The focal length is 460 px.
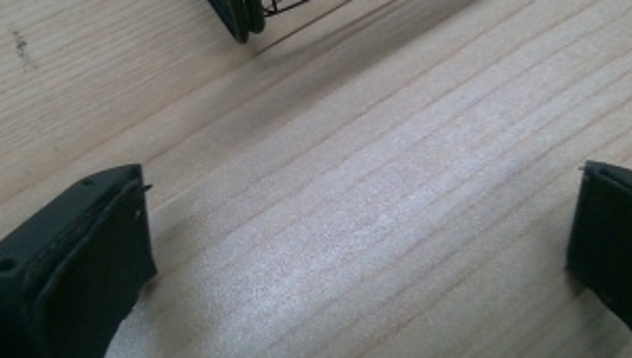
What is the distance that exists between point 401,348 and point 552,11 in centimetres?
9.8

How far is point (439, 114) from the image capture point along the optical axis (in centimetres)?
11.6

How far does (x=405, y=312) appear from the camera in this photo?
10.1 centimetres

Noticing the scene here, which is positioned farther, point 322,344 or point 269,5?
point 269,5

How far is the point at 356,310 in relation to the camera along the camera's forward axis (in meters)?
0.101

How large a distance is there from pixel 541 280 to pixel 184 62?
4.06 inches

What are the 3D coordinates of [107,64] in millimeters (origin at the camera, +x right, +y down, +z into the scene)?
(-58, -32, 125)

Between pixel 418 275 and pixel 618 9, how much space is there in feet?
0.304

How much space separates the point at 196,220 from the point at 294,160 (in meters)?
0.027

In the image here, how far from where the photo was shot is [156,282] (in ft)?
0.343

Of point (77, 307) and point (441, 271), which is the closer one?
point (77, 307)

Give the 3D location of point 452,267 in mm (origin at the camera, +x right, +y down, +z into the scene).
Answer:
(30, 19, 104)

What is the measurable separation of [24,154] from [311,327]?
0.279 feet

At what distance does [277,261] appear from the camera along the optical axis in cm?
10.5

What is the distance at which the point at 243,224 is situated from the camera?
4.25 inches

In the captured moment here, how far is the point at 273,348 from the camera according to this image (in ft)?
0.325

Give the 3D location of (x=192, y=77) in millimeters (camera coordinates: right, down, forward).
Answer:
(-33, -27, 122)

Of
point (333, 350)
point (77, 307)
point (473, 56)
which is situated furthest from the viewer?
point (473, 56)

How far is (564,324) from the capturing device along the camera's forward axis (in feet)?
0.324

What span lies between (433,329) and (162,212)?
0.067m

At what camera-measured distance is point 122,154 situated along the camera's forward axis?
0.378ft

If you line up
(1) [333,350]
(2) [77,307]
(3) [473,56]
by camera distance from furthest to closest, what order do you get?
(3) [473,56] → (1) [333,350] → (2) [77,307]

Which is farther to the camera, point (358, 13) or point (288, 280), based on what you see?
point (358, 13)
